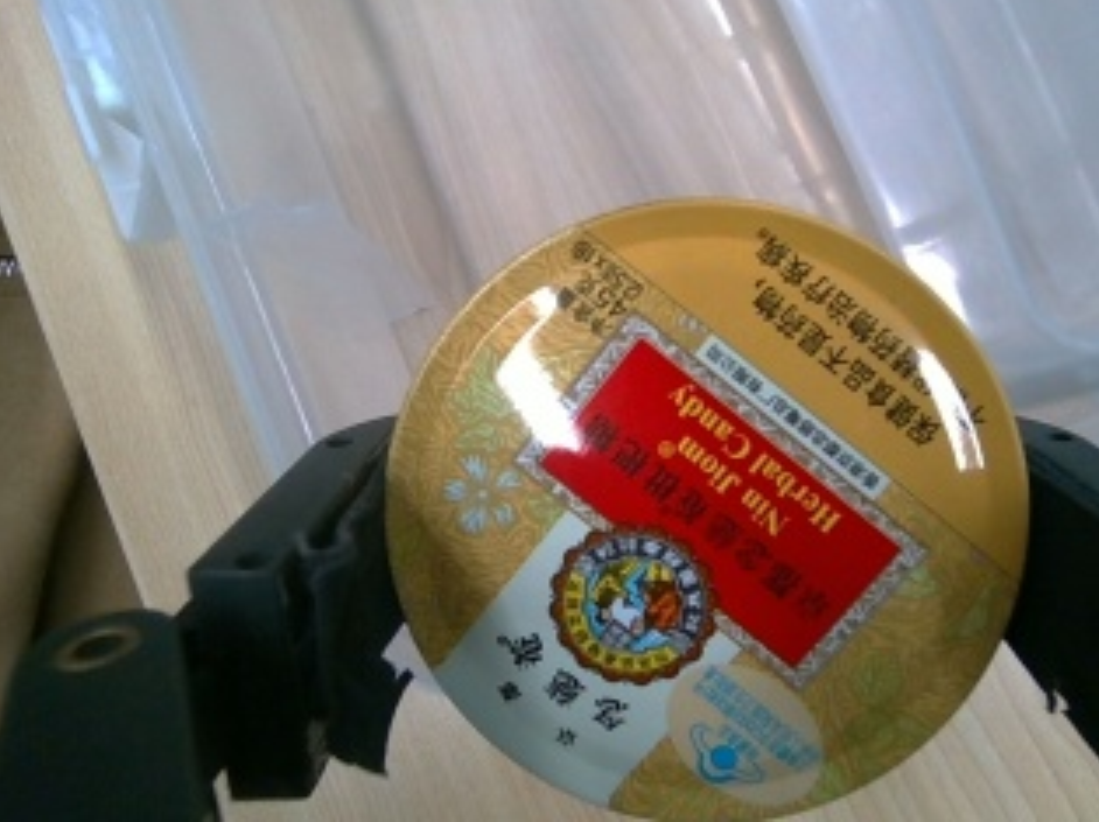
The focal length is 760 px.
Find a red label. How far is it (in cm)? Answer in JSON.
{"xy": [670, 466], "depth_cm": 7.3}
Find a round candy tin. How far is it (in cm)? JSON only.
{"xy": [708, 498], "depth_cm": 7.4}
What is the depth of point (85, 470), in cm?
25.1
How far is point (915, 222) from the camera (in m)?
0.239
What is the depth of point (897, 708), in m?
0.076
